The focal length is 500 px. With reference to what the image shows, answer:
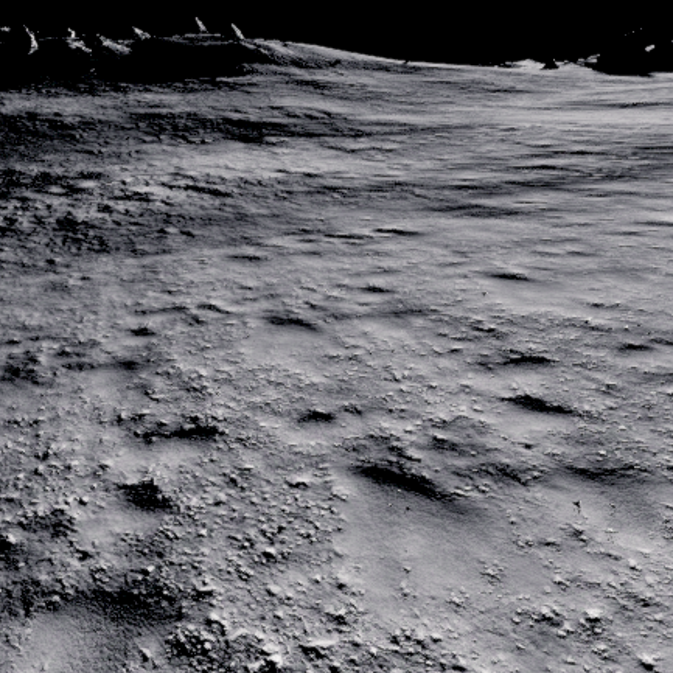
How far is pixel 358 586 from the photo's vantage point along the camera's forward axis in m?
3.47

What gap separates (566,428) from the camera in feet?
17.0

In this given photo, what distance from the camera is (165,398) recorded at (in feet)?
19.5

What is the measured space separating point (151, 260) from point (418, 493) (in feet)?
31.6

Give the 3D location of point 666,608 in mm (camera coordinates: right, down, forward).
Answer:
(2105, 1773, 3342)

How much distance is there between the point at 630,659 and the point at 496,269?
7527 mm

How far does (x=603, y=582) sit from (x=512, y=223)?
10.6 m

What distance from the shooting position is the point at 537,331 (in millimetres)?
7250

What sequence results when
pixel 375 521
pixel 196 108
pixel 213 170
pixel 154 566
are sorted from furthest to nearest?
pixel 196 108, pixel 213 170, pixel 375 521, pixel 154 566

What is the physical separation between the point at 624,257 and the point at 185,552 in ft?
31.1

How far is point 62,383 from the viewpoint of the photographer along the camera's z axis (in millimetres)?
6429

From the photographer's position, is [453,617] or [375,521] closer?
[453,617]

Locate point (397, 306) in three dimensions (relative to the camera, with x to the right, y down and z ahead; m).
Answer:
(0.93, -0.44, 8.34)

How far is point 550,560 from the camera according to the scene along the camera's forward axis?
145 inches

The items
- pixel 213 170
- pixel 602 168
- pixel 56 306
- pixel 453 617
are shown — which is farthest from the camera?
pixel 213 170

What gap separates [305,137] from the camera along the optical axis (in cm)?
3052

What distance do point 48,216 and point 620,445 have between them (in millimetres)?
17539

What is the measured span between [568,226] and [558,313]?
17.6 ft

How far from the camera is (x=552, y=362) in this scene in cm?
642

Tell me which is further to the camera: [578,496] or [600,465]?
[600,465]

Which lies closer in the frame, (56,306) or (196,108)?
(56,306)

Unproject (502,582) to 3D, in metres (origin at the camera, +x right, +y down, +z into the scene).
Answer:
(1.16, 1.74, 3.52)

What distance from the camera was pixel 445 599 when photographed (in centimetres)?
338
